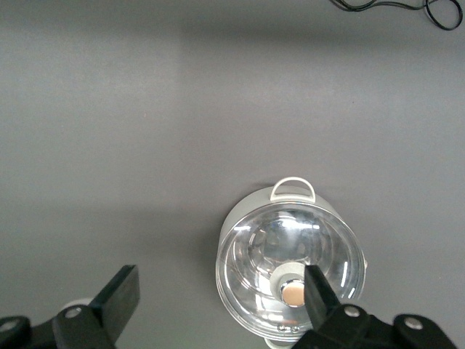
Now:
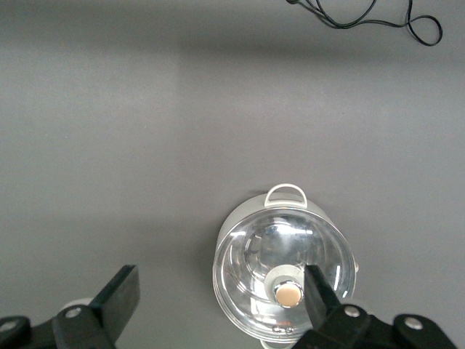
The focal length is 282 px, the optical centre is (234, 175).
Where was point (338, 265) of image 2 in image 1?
[346, 261]
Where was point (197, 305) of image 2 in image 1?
[199, 300]
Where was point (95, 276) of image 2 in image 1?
[94, 270]
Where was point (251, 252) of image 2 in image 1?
[254, 246]
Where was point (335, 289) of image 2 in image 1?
[342, 287]
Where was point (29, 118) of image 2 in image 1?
[23, 106]
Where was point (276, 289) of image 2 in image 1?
[282, 287]
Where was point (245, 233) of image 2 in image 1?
[249, 227]
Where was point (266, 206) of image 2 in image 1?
[272, 200]
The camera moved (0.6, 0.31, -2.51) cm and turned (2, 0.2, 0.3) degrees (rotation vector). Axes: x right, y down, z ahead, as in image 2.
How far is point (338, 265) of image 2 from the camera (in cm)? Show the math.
Match in image 1: (346, 261)
Lens distortion: small
With the camera's turn undone = (346, 261) rotated by (-2, -0.2, -0.3) degrees = (347, 271)
Parallax in x = 347 - 338 = 9 px, too small to triangulate
Estimated depth ≈ 50.2 cm
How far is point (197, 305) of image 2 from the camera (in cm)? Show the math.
Match in image 1: (199, 300)
Lens distortion: small
With the camera's turn undone = (199, 300) rotated by (-2, -0.2, -0.3) degrees = (198, 312)
Parallax in y = 312 - 305 = 7 px, too small to triangulate
Estimated depth ≈ 62.3 cm
